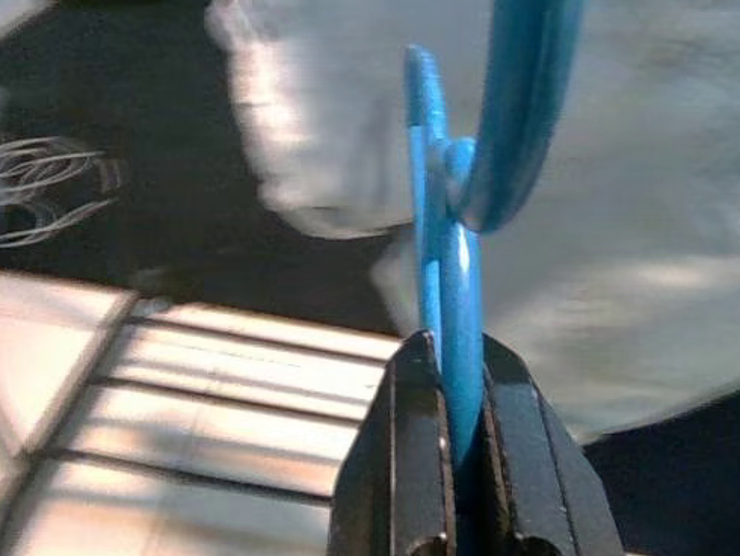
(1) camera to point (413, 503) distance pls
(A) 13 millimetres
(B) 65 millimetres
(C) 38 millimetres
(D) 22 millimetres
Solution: B
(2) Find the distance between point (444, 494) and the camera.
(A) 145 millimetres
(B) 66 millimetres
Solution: B
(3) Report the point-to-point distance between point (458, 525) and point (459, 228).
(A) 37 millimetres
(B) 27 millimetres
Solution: A
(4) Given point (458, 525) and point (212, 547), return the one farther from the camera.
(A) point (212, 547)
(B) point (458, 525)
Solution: A
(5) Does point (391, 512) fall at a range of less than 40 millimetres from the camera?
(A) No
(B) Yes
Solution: A
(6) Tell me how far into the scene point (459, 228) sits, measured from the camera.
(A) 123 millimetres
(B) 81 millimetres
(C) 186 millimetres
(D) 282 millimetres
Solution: B
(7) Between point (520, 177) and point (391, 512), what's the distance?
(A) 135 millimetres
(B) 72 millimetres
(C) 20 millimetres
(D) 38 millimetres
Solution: D
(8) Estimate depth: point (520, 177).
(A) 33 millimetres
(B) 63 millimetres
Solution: B
